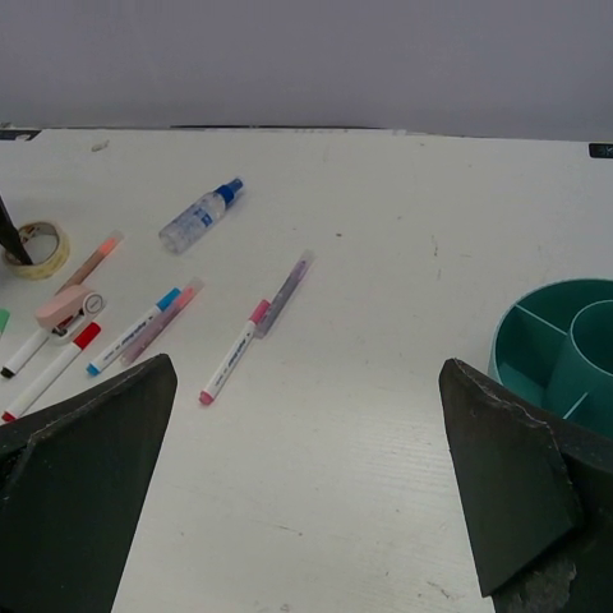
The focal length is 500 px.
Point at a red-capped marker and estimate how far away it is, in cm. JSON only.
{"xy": [24, 401], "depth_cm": 47.0}
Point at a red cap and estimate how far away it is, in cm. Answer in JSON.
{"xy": [92, 328], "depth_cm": 52.1}
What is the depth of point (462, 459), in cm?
12.8
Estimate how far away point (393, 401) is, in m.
0.424
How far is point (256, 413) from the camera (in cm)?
43.6
